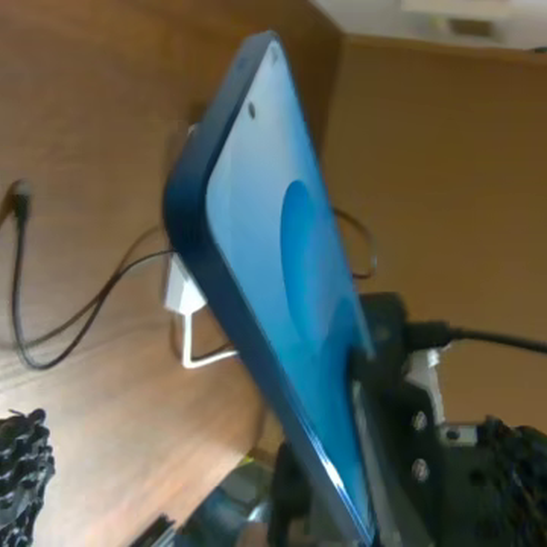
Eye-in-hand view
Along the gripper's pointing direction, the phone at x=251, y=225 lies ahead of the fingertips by 2 centimetres.
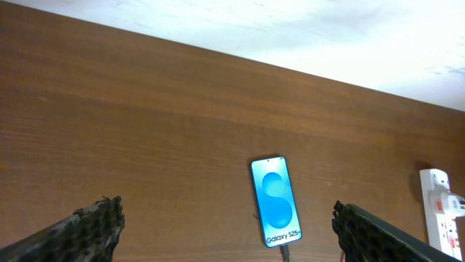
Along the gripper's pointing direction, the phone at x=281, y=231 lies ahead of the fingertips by 24 centimetres.
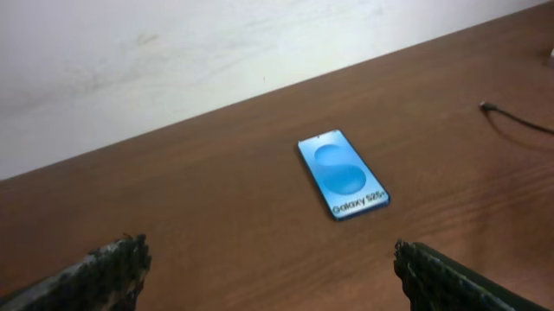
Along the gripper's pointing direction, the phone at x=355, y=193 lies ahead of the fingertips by 23 centimetres.
